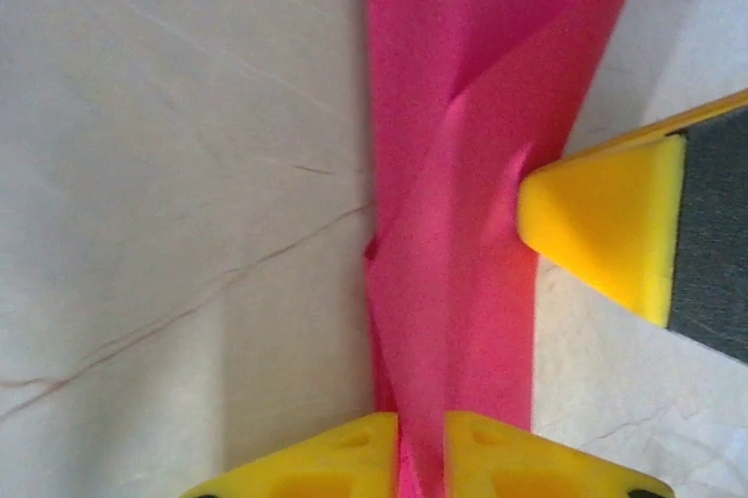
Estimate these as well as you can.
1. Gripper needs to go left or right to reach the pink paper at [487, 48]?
Right!
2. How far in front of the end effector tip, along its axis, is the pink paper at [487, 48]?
About 43mm, forward only.
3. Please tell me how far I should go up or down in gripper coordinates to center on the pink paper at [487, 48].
Shift 62mm up.
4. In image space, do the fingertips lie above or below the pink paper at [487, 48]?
In the 2D image, the fingertips are below the pink paper at [487, 48].
